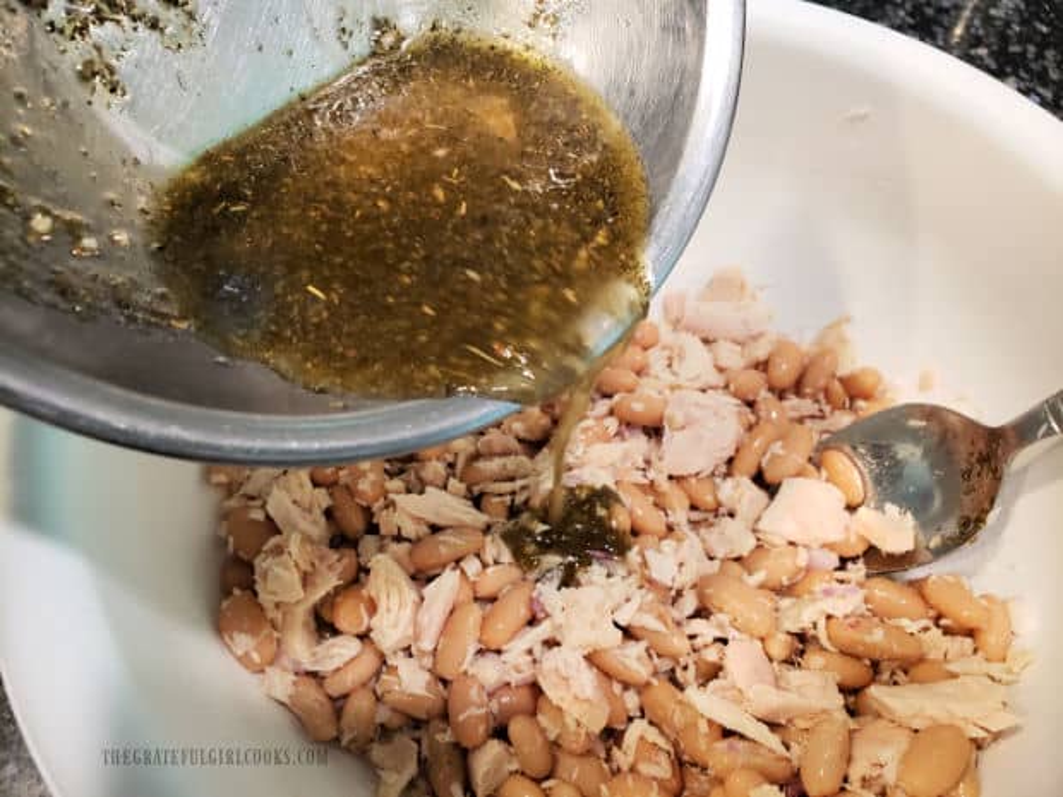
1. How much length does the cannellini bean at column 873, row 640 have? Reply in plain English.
My estimate is 1.8 centimetres.
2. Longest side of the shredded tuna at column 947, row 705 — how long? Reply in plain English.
Probably 2.7 centimetres.
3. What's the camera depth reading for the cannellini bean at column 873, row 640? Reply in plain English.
Estimated at 28.7 centimetres.
